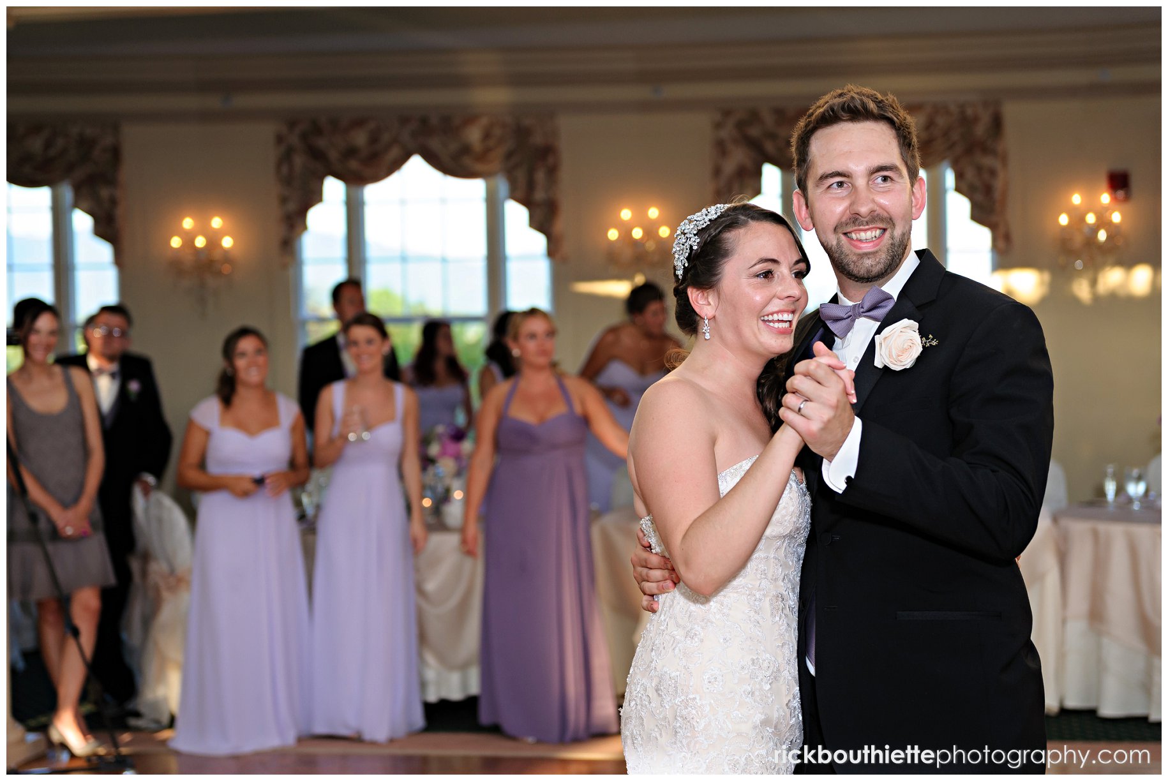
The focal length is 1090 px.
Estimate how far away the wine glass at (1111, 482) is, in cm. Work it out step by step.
Opposite edges: (1109, 464), (1111, 506)
True size ≈ 21.0 cm
Size in pixels = √((1111 − 1109)² + (506 − 464)²) = 42 px
Depth = focal length × true size ÷ size in pixels = 1090 × 21.0 ÷ 42 = 545.0 cm
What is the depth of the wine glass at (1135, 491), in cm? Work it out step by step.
Opposite edges: (1135, 468), (1135, 509)
True size ≈ 20.7 cm
Size in pixels = 509 − 468 = 41 px
Depth = focal length × true size ÷ size in pixels = 1090 × 20.7 ÷ 41 = 550.3 cm
